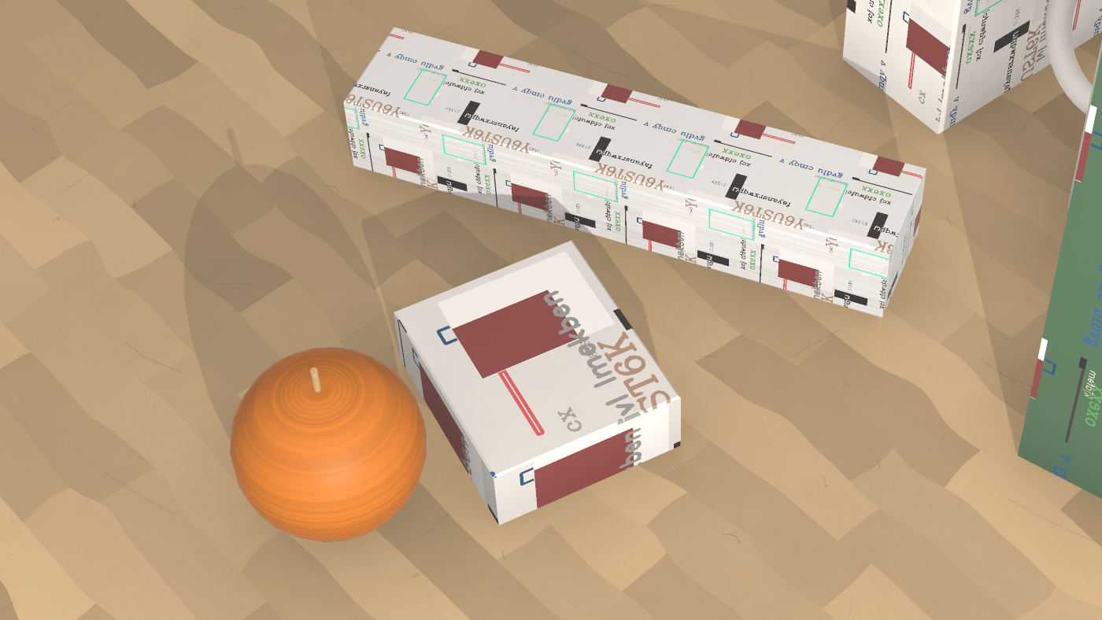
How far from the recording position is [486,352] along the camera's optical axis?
772 millimetres

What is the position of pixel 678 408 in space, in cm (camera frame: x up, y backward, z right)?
(-3.4, -76.1, 4.5)

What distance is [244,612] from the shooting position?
74.3cm

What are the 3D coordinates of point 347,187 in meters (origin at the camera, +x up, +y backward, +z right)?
(0.049, -0.867, -0.081)

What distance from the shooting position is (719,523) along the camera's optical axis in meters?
0.758

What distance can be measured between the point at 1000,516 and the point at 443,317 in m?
0.208

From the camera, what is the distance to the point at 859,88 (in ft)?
2.921

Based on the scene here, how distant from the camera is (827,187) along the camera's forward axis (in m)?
0.805

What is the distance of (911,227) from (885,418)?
0.079 m

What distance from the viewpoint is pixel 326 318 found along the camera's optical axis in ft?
2.704

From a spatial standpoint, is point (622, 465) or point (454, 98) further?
point (454, 98)

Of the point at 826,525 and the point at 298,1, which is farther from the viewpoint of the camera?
the point at 298,1

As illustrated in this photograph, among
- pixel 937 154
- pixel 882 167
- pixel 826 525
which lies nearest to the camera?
pixel 826 525

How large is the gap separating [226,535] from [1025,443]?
28.1 cm

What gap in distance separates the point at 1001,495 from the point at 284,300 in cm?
27.6

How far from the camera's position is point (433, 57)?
0.858m

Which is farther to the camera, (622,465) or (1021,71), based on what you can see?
(1021,71)

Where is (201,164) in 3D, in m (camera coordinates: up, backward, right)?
(0.058, -0.878, -0.141)

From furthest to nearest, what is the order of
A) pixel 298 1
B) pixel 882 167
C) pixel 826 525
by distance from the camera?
pixel 298 1 > pixel 882 167 > pixel 826 525

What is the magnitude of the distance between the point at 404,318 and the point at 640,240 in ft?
0.345

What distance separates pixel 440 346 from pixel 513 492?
2.43 inches

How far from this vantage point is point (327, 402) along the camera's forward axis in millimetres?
721

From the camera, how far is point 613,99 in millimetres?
839
